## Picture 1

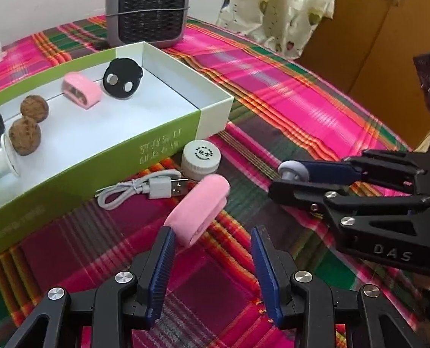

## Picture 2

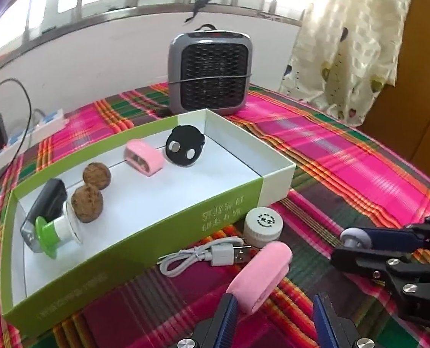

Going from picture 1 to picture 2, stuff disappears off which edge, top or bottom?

bottom

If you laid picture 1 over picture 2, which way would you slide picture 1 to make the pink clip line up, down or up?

down

